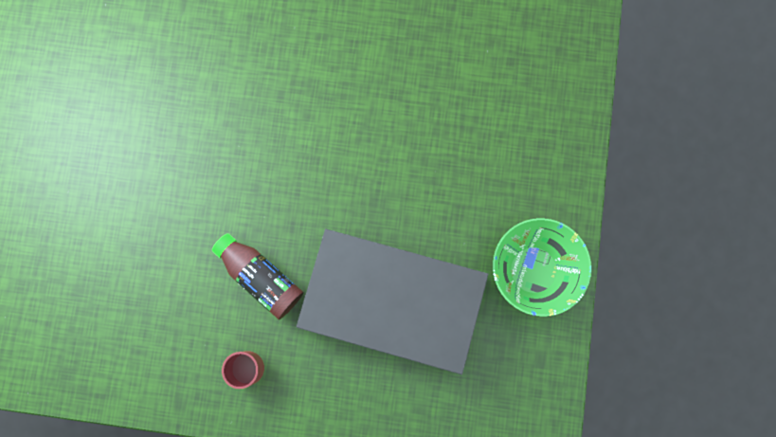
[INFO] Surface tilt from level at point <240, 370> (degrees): 0
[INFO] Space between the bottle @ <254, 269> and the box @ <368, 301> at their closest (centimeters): 0.7
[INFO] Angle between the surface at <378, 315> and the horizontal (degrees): 0
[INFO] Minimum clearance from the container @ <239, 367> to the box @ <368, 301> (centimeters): 6.3
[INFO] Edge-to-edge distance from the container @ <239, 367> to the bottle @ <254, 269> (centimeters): 5.2
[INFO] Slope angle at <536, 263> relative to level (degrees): 0
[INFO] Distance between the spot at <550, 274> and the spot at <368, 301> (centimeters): 23.6
